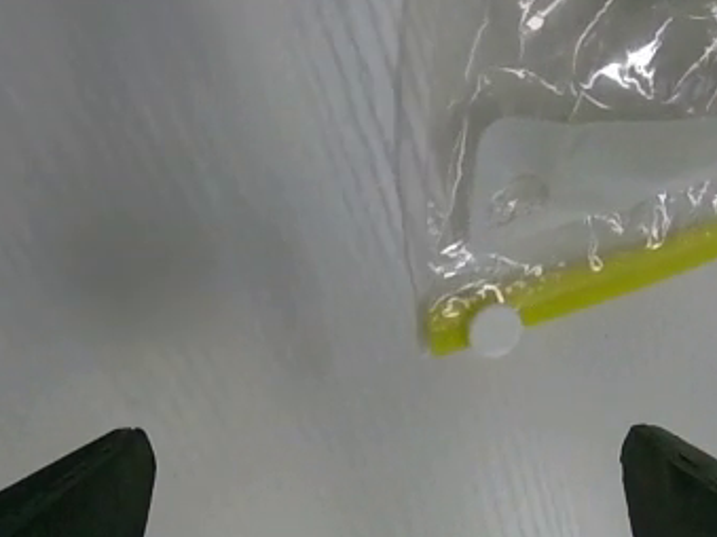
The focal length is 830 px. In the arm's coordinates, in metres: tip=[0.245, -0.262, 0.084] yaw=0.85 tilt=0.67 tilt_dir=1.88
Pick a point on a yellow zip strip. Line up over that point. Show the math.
Yellow zip strip: pixel (553, 294)
Where the gripper would land: (286, 344)
Offset right in the picture ≈ 0.078 m
Offset up in the picture ≈ 0.005 m
Picture right, in the arm's axes = (cos(yaw), sin(yaw)) = (cos(0.85), sin(0.85)) = (0.660, 0.751)
Picture up, in the arm's axes = (-sin(yaw), cos(yaw)) = (-0.751, 0.660)
Move = offset right × picture right + offset up × picture up = 0.078 × (0.660, 0.751) + 0.005 × (-0.751, 0.660) = (0.048, 0.062) m
Target = tip + move = (0.245, -0.262) + (0.048, 0.062) = (0.293, -0.200) m
Length of the move = √(0.048² + 0.062²) = 0.078 m
Lined up already (within 0.02 m)? 0.078 ≥ 0.02, so no
